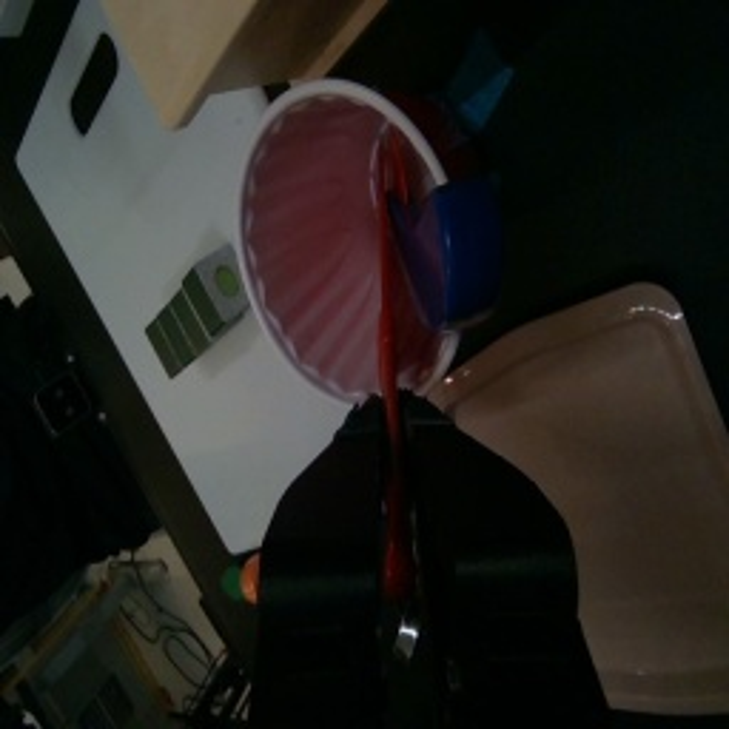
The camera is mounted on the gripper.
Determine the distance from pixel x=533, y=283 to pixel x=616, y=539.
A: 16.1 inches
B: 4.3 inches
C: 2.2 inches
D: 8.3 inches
B
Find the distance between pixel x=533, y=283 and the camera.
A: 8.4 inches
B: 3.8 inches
A
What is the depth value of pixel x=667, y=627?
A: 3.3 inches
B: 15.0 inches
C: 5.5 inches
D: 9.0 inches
D
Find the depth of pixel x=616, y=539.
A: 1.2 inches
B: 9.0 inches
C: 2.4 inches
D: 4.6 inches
B
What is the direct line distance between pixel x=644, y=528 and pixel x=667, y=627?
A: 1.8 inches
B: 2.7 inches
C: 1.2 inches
A
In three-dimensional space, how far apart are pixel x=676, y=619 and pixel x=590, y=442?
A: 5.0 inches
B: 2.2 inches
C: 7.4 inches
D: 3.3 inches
D
